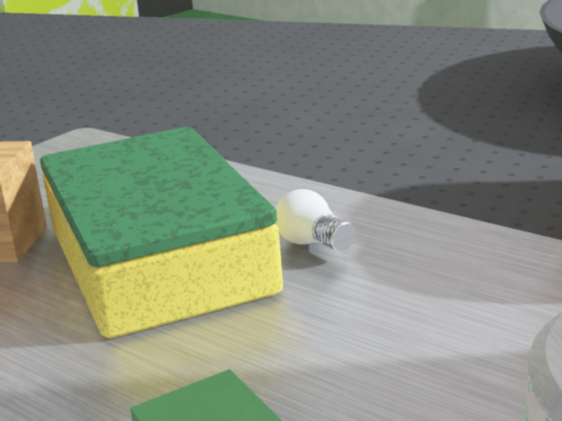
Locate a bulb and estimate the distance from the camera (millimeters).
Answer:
[312, 221], 352 millimeters

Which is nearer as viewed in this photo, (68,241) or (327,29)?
(68,241)

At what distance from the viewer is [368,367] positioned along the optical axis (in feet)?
0.946

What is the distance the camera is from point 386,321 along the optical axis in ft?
1.024

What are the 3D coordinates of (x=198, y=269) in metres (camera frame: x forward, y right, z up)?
(0.315, -0.028, -0.020)

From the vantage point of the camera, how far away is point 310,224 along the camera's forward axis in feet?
1.157

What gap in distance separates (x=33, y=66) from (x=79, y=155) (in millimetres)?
301

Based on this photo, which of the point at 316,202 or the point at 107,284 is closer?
the point at 107,284

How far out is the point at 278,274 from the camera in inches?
12.95

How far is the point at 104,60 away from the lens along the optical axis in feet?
2.157

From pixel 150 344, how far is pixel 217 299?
0.093ft

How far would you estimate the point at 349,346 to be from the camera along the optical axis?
0.985 feet

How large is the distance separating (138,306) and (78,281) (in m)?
0.042

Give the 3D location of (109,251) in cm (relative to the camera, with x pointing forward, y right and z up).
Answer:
(30.0, -5.5, -1.3)

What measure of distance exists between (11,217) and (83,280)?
5.9 cm

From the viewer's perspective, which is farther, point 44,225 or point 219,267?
point 44,225

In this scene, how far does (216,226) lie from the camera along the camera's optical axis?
0.312 metres

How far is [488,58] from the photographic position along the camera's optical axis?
1.951 ft
